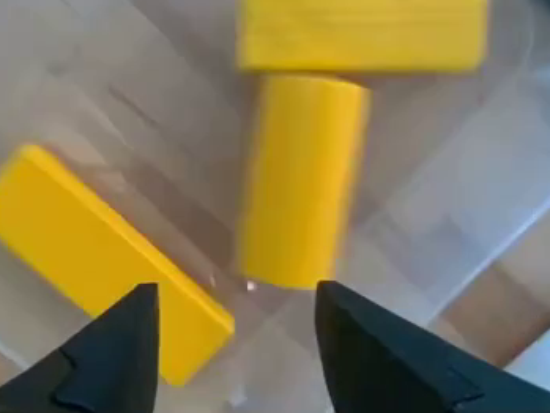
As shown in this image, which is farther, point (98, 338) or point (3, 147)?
point (3, 147)

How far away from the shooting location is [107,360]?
2.65 inches

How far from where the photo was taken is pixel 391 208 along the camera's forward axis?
188 mm

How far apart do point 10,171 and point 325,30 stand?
0.105m

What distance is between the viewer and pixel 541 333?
205mm

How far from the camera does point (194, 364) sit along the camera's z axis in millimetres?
167

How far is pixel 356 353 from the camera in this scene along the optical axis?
86 millimetres

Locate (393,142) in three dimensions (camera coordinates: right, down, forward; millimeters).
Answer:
(39, -22, 184)

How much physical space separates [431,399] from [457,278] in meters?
0.137

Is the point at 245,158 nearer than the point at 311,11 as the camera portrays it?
No

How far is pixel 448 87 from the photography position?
0.603ft

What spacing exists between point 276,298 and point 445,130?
0.270 feet

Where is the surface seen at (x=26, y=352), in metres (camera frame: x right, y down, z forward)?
(-0.092, 0.054, 0.175)

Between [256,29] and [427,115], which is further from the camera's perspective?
[427,115]

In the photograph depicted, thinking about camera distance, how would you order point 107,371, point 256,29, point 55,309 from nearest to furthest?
point 107,371 < point 256,29 < point 55,309

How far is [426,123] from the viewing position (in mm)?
185

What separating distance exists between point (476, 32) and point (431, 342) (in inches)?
4.44

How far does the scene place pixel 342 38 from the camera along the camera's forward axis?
15.6cm

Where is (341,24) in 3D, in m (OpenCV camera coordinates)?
(0.019, -0.054, 0.156)

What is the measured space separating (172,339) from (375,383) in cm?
9.8

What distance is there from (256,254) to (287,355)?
0.053 meters

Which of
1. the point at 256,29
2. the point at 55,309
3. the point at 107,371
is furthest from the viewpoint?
the point at 55,309

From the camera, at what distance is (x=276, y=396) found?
0.193 meters
